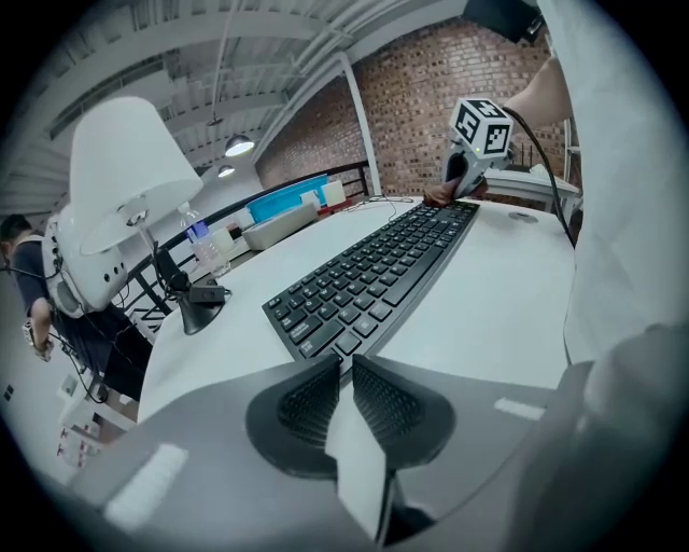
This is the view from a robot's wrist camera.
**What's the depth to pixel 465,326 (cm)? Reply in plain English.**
Depth: 11.5 centimeters.

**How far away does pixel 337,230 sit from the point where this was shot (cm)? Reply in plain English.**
Estimated at 38.8 centimeters.

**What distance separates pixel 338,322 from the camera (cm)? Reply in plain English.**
13.5 centimeters from the camera.

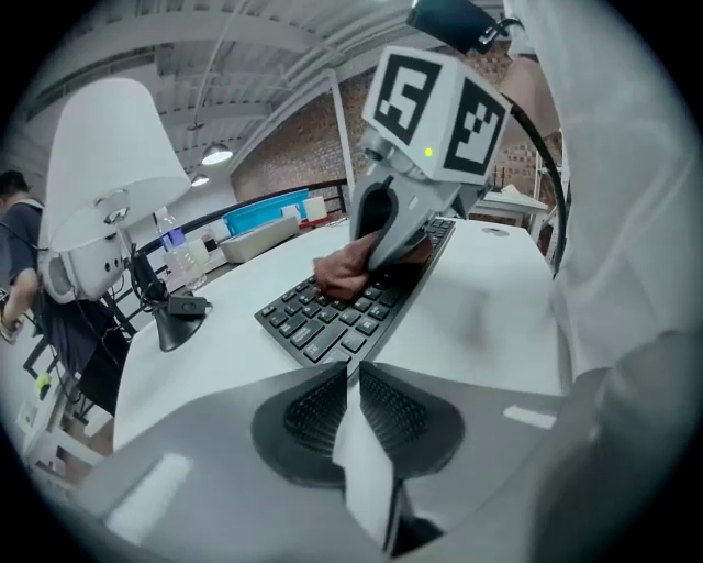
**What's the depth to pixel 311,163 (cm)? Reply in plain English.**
Depth: 239.0 centimeters.

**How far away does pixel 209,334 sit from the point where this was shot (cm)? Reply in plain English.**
Estimated at 18.0 centimeters.

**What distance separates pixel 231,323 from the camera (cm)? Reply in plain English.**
19.4 centimeters from the camera.

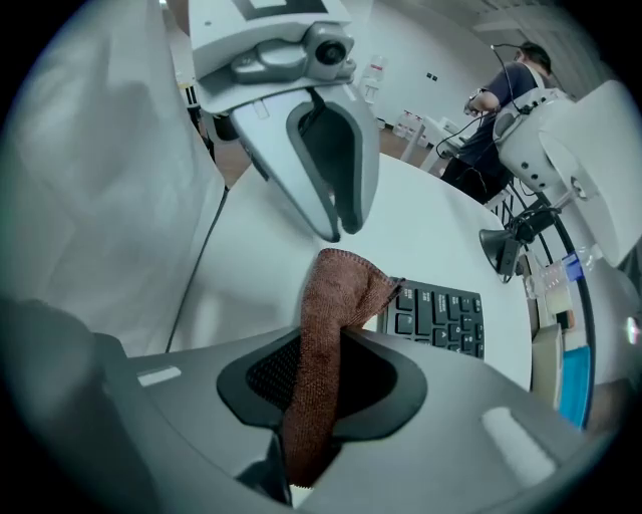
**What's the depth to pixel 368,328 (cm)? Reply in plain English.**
Depth: 11.5 centimeters.

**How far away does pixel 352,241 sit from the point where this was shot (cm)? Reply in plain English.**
Estimated at 15.4 centimeters.

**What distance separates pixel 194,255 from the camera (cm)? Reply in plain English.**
11.8 centimeters from the camera.

